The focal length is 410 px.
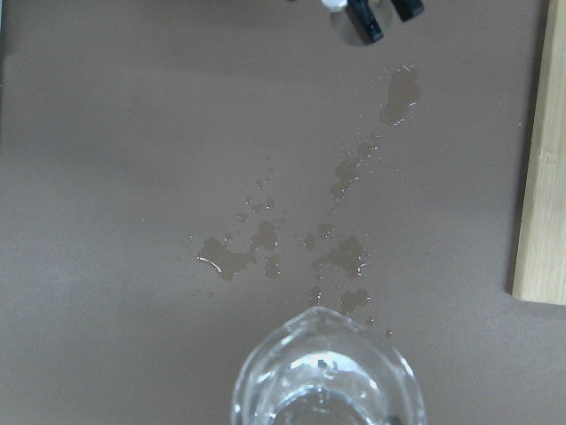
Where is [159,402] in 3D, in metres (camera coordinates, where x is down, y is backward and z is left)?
(0.209, -0.454, 0.136)

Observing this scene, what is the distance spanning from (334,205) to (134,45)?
0.892ft

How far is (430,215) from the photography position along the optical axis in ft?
1.39

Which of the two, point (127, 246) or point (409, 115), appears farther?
point (127, 246)

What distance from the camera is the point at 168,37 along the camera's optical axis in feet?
1.42

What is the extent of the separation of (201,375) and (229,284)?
0.11 metres

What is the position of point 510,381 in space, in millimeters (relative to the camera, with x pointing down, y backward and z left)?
(177, -427, -237)

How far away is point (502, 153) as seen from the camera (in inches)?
16.39

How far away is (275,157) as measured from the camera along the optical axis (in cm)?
43.3

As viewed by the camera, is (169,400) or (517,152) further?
(169,400)

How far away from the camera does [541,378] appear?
0.42m

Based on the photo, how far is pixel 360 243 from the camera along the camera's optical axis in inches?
16.97

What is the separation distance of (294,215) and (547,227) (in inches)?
9.83

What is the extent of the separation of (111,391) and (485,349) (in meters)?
0.41

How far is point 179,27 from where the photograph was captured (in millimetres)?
432

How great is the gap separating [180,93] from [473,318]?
0.39 meters

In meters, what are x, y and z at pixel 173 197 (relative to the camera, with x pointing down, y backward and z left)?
(-0.016, -0.442, 0.117)

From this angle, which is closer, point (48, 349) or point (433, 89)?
point (433, 89)

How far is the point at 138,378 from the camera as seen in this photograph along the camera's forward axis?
45.4 cm

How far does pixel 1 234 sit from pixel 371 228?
16.04 inches

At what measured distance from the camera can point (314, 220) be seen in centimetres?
43.3
